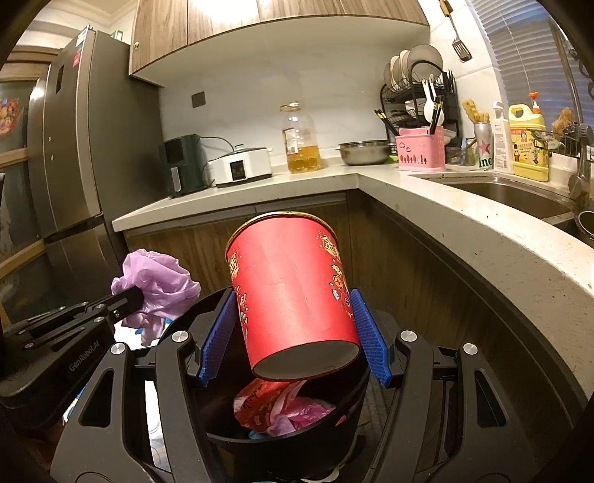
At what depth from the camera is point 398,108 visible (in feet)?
3.300

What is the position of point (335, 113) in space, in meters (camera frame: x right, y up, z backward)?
(0.229, 0.684, -1.108)

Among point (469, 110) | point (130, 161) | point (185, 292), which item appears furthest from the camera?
point (130, 161)

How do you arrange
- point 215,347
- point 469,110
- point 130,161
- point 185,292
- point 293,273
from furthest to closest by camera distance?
point 130,161 → point 469,110 → point 185,292 → point 293,273 → point 215,347

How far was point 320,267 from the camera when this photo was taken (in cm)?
11.1

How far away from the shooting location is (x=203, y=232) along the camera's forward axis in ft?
2.488

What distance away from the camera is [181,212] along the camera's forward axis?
2.363ft

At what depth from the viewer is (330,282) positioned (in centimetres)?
10.7

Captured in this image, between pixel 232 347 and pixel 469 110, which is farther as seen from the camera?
pixel 469 110

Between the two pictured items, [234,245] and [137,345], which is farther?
[137,345]

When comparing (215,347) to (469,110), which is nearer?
(215,347)

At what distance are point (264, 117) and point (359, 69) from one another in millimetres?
632

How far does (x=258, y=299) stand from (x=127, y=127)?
122.8 cm

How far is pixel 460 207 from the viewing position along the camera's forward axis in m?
0.201

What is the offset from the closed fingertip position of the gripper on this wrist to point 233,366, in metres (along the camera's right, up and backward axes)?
(-0.093, -0.161, -0.166)

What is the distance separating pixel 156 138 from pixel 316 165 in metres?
0.962

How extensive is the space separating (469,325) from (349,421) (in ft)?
0.607

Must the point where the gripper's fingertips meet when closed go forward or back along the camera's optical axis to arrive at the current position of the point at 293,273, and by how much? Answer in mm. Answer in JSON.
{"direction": "back", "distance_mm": 24}

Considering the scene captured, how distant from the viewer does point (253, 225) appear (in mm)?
132

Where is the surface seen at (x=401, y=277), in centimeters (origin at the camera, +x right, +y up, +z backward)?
(24.3, -9.3, -46.6)

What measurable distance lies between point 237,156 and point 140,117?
684mm

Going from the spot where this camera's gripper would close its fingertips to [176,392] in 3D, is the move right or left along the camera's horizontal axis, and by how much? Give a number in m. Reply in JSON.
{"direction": "left", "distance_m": 0.034}

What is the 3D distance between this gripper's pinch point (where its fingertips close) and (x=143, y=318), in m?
0.129

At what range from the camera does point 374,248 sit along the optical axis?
681 millimetres

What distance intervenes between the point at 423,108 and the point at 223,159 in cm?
86.8

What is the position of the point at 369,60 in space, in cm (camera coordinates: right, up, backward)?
(44.5, 102.9, -97.2)

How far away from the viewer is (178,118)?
1.114 meters
